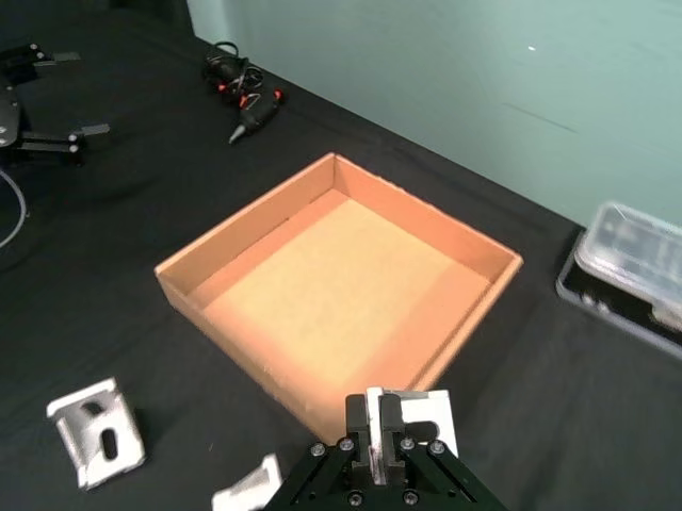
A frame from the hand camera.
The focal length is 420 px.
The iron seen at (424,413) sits 15.4 centimeters from the camera.
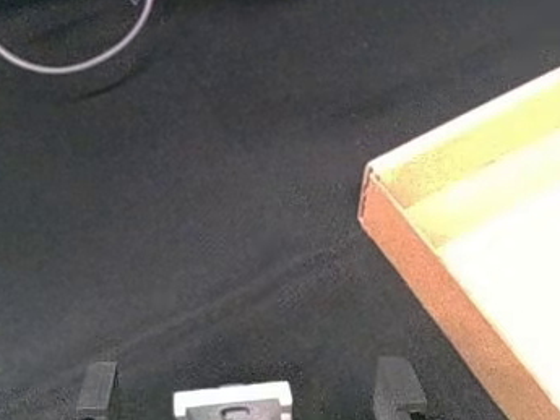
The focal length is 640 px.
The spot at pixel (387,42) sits 32.8 centimeters from the camera.
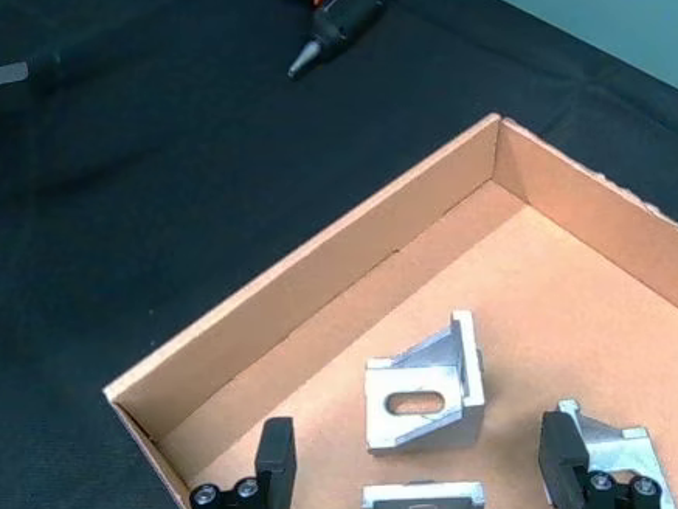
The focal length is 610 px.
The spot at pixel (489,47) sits 36.5 centimeters from the camera.
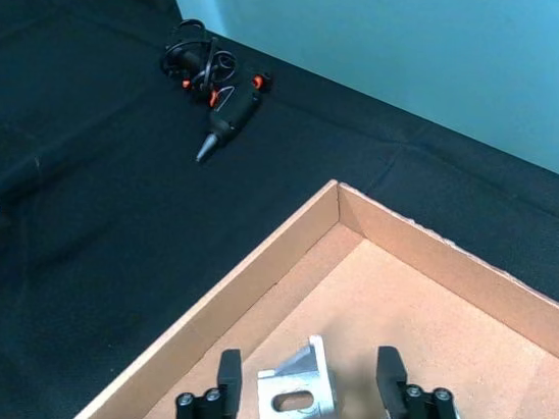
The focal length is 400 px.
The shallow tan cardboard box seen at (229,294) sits 22.8 centimeters from the camera.
